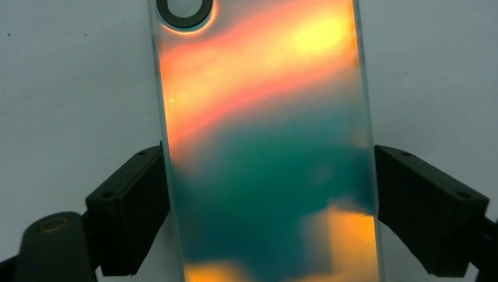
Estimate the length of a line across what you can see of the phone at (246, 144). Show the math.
Real size ≈ 6.9 cm
Endpoints: (165, 152), (370, 134)
Apparent size = sqrt((370 - 165)^2 + (152 - 134)^2) = 206 px
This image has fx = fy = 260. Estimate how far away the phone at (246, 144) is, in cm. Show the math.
Depth = focal length * real size / apparent size = 260 * 6.9 / 206 = 8.7 cm
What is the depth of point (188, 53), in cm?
8.2
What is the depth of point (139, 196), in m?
0.069
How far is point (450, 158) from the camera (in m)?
0.101
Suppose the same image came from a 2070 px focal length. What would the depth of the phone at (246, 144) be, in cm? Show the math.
Depth = focal length * real size / apparent size = 2070 * 6.9 / 206 = 69.3 cm
